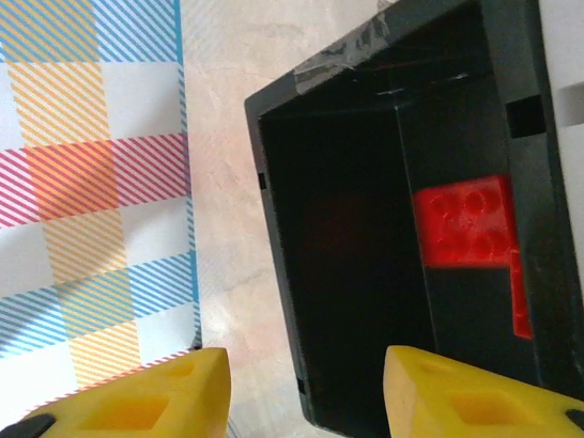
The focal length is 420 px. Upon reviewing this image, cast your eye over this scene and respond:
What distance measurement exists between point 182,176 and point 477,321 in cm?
45.1

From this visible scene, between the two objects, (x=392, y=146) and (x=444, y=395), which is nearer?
(x=444, y=395)

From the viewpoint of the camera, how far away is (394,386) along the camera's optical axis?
8.4cm

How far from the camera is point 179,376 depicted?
77 mm

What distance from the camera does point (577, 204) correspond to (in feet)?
0.24

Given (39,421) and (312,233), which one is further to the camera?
(312,233)

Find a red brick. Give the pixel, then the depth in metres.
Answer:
(464,224), 0.160 metres

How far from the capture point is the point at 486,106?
164 millimetres

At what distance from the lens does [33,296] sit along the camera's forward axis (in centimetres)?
51.6

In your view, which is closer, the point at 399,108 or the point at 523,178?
the point at 523,178

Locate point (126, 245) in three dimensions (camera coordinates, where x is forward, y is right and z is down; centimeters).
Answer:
(55.7, -21.8, 3.4)

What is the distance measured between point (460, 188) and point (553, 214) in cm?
8.5

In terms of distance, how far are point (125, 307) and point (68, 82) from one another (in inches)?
11.99

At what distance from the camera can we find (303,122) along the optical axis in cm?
17.9

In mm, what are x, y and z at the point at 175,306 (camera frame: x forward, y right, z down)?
(636, -174, 131)

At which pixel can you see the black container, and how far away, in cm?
(331,230), 18.6 cm

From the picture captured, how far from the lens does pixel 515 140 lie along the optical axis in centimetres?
8.1

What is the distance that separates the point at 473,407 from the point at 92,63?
1.645 ft

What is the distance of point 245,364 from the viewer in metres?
0.47
